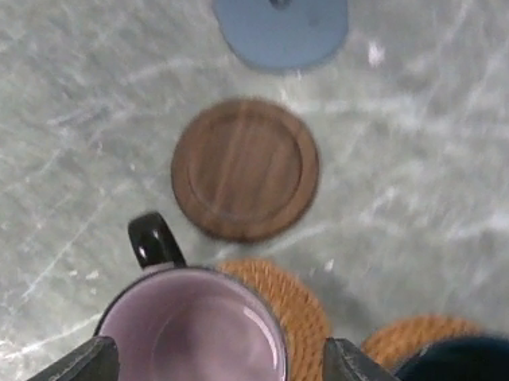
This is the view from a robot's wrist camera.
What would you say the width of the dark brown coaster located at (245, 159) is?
8.9 centimeters
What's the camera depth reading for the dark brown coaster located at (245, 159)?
35.6 centimeters
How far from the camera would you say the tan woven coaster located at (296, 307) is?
34.3 centimeters
